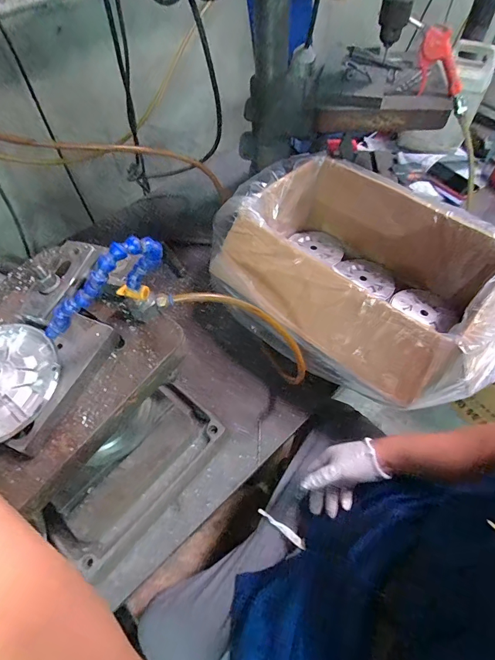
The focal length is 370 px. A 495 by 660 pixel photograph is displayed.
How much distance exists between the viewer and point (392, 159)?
3.322ft

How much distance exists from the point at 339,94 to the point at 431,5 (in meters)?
1.138

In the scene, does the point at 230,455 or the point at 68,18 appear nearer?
the point at 230,455

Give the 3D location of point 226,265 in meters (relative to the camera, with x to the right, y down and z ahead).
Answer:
(-0.040, -0.122, 0.700)

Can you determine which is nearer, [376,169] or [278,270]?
[278,270]

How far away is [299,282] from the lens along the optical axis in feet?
2.053

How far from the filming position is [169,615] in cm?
57.5

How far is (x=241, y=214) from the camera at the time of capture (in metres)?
0.684

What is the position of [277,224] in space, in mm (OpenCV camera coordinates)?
(69, -242, 844)

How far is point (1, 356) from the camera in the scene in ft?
1.312

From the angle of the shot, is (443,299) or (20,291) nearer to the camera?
(20,291)

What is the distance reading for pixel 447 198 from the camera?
0.973 m

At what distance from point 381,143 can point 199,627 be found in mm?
1223

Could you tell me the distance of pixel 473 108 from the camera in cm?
96.4

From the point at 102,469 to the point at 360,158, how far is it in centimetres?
99.1

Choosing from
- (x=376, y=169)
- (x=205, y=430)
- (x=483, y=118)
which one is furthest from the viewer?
(x=483, y=118)

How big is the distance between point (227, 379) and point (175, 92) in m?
0.891

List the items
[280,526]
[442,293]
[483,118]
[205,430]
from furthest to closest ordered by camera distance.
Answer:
[483,118]
[442,293]
[205,430]
[280,526]

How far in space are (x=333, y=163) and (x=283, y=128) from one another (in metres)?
0.187

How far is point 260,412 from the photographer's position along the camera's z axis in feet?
2.317

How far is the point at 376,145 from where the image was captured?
1097 mm

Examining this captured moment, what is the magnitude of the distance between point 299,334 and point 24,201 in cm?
89.5

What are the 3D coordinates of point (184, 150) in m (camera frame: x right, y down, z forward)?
(-0.221, -0.630, 1.293)
